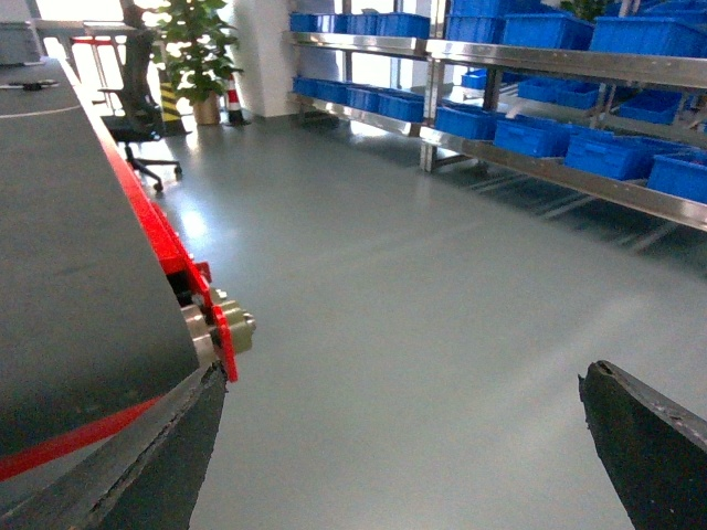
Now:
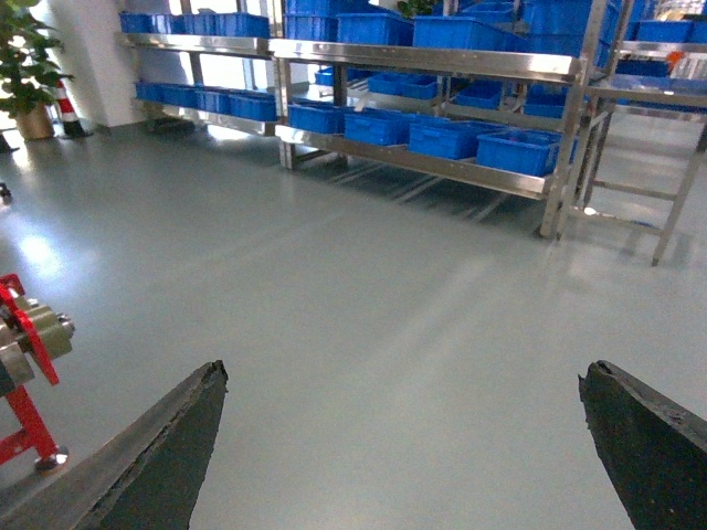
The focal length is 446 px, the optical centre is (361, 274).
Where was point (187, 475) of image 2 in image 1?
on the gripper
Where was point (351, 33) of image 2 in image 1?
[519, 35]
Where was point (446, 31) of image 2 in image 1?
[635, 34]
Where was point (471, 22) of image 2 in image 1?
[670, 24]
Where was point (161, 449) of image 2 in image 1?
on the gripper
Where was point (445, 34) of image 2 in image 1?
[634, 38]
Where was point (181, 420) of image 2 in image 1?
on the gripper
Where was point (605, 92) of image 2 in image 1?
out of view
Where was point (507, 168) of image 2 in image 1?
[687, 196]
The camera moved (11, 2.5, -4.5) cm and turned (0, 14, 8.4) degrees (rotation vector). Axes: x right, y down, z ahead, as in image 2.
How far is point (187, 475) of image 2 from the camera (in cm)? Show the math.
Same point in image 1: it moves with the camera, so can't triangulate
Depth ≈ 8.1 cm
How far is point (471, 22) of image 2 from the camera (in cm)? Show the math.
Same point in image 1: (670, 24)
Lens distortion: small
Corrected for the turn = (670, 24) rotated by (0, -14, -8.4) degrees = (497, 22)
Disparity in x = 497 - 471 = 26 px
Pixels from centre = 497 - 361 = 136 px
Depth = (focal length · move right - pixels from centre · move ahead) / disparity = (446 · 11 - 136 · (-4.5)) / 26 = (4906 - (-612)) / 26 = 5518 / 26 = 212.2 cm
